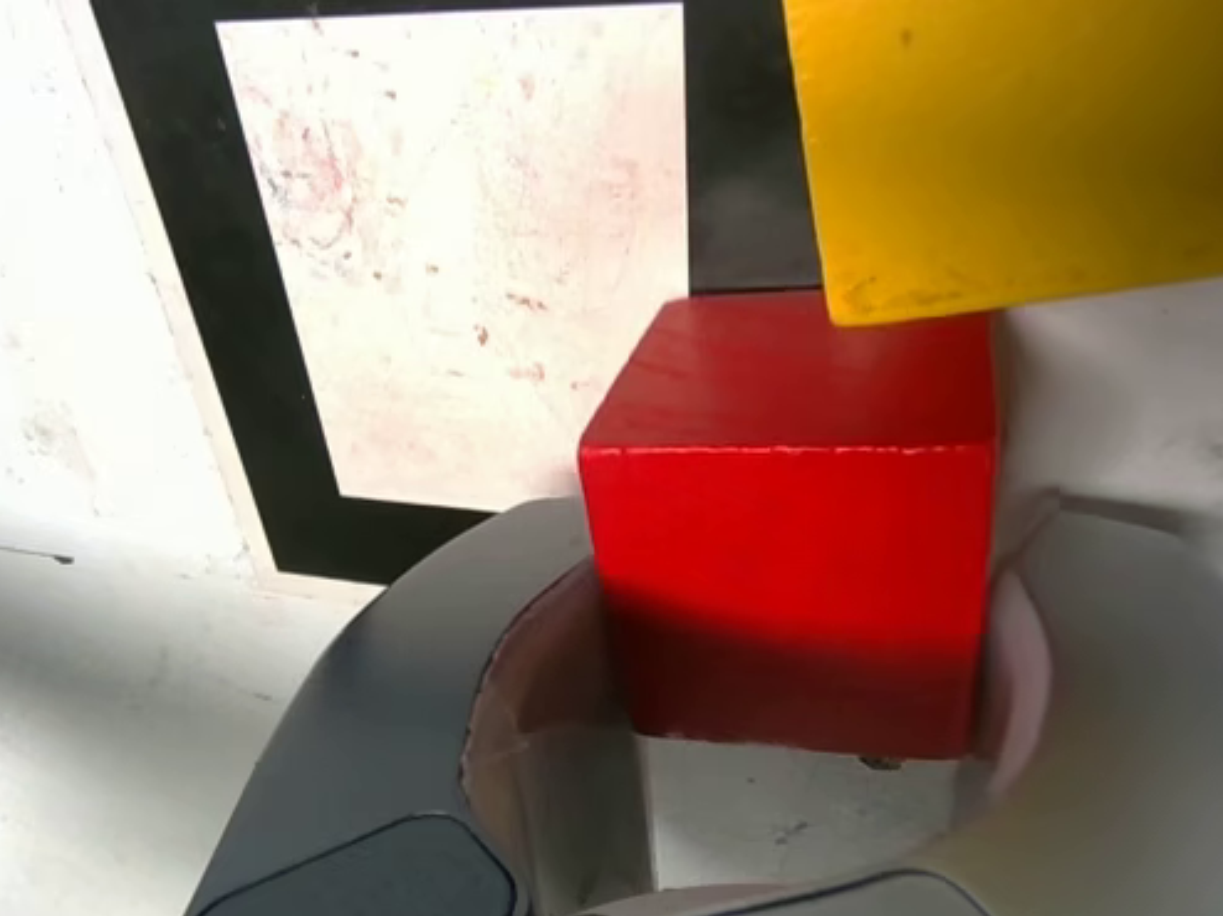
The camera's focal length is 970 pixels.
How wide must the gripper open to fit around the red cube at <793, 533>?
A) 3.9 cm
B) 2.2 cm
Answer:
A
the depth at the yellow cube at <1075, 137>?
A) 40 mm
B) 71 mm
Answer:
B
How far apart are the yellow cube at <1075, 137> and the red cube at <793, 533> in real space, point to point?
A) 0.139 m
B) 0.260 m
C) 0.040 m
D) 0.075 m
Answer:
C
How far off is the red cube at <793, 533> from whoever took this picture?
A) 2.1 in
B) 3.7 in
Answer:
B
